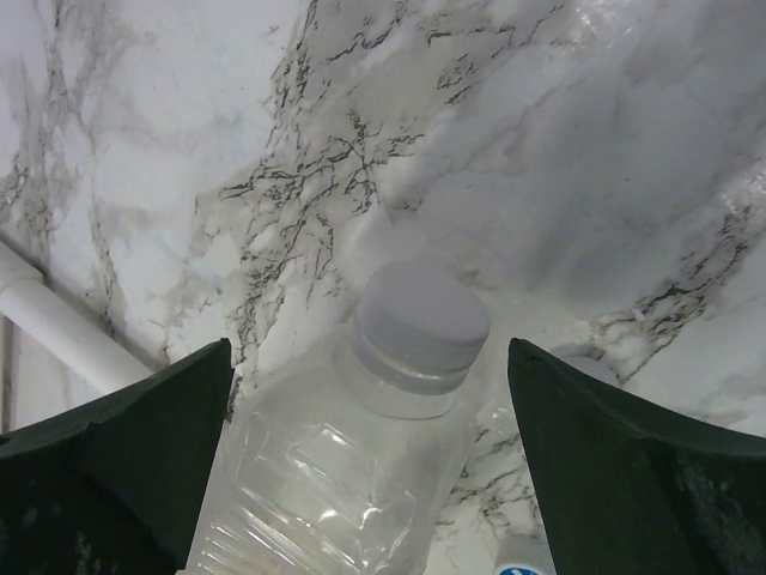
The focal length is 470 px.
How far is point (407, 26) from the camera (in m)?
0.15
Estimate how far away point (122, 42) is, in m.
0.20
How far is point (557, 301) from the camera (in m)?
0.17
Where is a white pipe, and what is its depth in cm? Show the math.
Location: (30, 304)
Edges: (45, 347), (74, 310)
Apparent size = sqrt((74 - 45)^2 + (347 - 310)^2) = 47 px
Physical size ≈ 2.5 cm
Distance from the camera = focal length * physical size / apparent size = 470 * 2.5 / 47 = 25.0 cm
